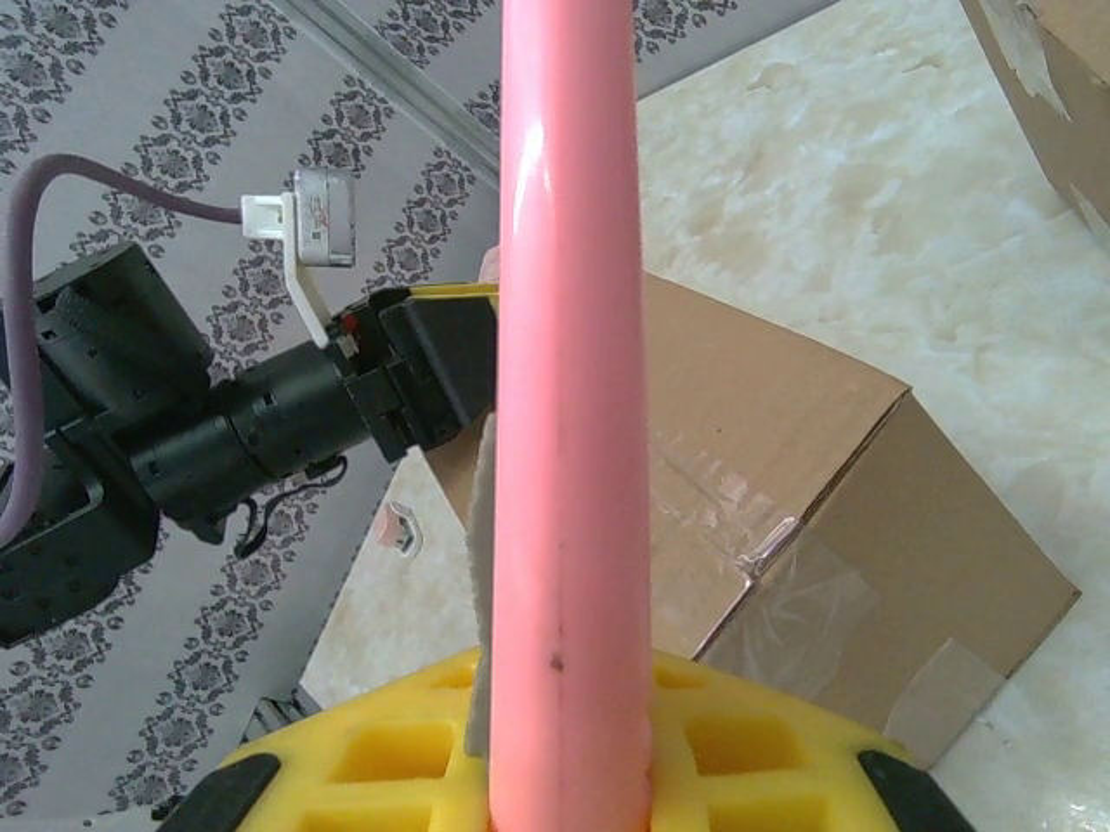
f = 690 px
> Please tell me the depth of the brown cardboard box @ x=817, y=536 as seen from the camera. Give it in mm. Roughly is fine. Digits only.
181
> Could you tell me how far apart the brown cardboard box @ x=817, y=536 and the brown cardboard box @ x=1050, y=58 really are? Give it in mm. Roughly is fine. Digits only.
162
